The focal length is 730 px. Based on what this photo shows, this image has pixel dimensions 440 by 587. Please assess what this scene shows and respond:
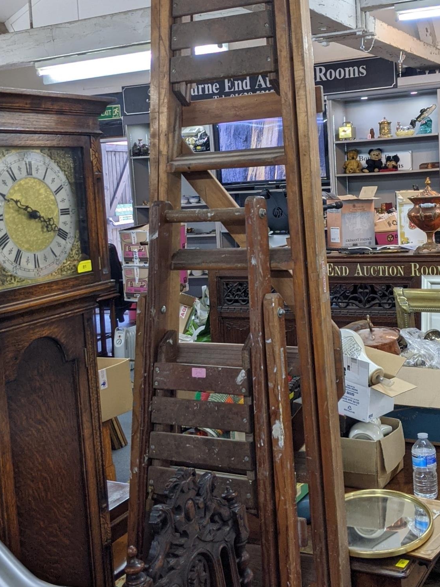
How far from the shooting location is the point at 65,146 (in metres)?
1.65

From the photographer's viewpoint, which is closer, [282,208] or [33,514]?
[33,514]

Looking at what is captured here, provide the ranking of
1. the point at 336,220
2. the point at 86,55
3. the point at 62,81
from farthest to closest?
the point at 62,81, the point at 86,55, the point at 336,220

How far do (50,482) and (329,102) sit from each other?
661 cm

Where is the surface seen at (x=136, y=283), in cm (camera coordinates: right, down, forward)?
(-88, -11, 783)

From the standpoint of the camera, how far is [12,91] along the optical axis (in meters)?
1.47

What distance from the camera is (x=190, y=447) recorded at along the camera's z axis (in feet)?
5.79

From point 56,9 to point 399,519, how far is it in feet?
26.4

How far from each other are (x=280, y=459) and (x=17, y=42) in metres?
5.57

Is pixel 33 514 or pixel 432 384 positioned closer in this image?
pixel 33 514

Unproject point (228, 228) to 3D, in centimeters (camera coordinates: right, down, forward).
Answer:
(2, -16, 186)

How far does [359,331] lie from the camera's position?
2.91 m

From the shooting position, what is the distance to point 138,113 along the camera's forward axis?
28.4 ft

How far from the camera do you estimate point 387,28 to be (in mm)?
5804

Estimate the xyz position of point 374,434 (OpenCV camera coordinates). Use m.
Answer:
(0.48, 0.43, 2.26)

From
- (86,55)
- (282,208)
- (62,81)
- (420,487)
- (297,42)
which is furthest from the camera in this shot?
(62,81)

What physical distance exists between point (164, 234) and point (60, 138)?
0.35 meters

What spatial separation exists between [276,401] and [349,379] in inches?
27.0

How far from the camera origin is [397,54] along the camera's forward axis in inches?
252

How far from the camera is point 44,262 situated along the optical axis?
5.29 feet

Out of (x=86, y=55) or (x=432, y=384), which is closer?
(x=432, y=384)

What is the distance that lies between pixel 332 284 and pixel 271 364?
2.94 meters

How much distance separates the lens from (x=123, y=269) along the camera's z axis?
793cm
